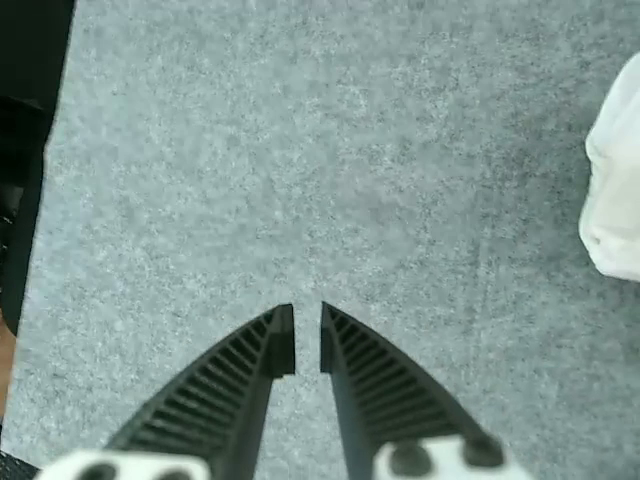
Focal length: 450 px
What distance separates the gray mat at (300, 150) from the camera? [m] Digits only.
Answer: 0.324
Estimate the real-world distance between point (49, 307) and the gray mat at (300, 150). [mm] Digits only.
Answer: 261
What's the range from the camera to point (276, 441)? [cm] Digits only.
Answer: 31.5
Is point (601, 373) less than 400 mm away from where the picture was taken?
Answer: Yes.
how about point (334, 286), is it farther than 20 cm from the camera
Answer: Yes.
